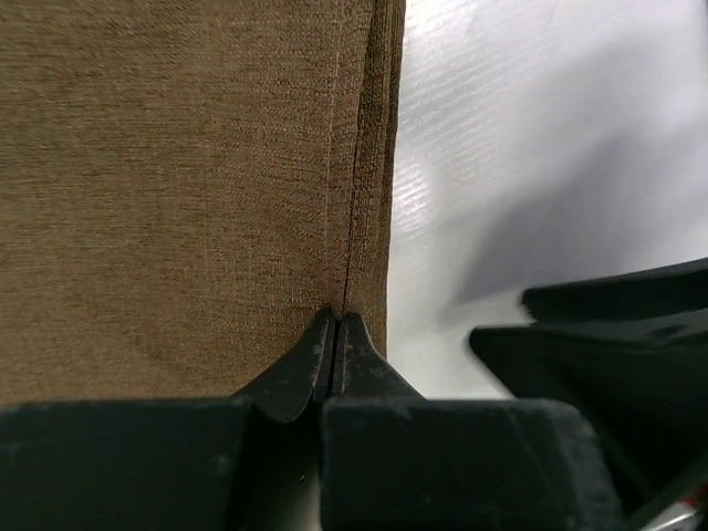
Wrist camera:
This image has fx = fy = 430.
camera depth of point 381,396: 7.7 cm
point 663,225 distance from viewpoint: 19.1 cm
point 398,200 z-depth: 16.7 cm
